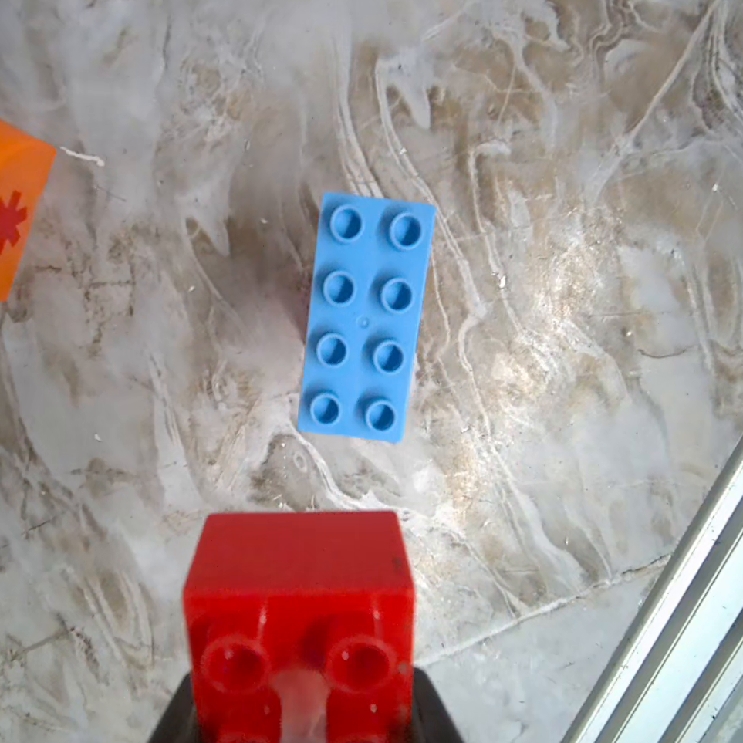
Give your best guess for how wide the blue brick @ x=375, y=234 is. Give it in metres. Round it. 0.03 metres
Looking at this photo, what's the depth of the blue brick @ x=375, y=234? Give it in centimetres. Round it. 14 centimetres
